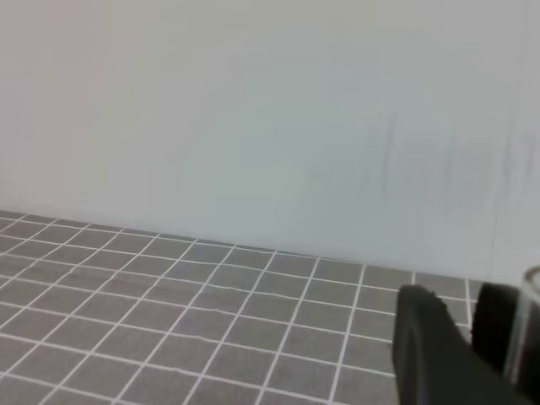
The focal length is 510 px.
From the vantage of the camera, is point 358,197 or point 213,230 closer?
point 358,197

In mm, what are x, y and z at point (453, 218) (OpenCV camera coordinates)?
(180, 1, 484)

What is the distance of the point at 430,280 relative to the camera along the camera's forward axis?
49.9 centimetres

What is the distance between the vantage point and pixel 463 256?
1.625 feet

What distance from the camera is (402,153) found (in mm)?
475

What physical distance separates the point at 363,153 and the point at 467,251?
0.136 metres

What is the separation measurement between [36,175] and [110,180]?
0.107 meters

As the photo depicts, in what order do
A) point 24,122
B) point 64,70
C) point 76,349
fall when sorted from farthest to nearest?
point 24,122
point 64,70
point 76,349

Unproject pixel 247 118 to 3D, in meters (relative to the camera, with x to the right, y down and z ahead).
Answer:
(-0.013, -0.098, 0.512)

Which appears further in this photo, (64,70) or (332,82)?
(64,70)

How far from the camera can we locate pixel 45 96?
1.915 feet

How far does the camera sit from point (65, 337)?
1.402ft

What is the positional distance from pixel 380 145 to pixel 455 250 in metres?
0.125

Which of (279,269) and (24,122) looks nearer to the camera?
(279,269)

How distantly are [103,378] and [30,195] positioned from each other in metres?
0.356

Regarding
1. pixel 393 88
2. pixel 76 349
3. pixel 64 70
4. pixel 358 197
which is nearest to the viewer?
pixel 76 349

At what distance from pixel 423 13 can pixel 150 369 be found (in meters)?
0.355

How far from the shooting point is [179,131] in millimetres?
544

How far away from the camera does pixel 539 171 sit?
443 mm

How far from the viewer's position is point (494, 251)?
1.585 feet

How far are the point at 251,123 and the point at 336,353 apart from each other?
0.783ft

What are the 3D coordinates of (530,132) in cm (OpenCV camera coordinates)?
(22.5, -7.1, 43.3)

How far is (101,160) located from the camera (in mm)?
594
